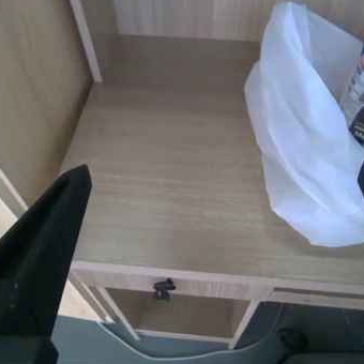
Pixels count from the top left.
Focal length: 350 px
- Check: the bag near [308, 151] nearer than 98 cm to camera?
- Yes
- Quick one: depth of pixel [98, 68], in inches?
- ~23.5 in
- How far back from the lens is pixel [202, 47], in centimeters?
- ~68.2 cm
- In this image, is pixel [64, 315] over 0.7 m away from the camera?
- Yes
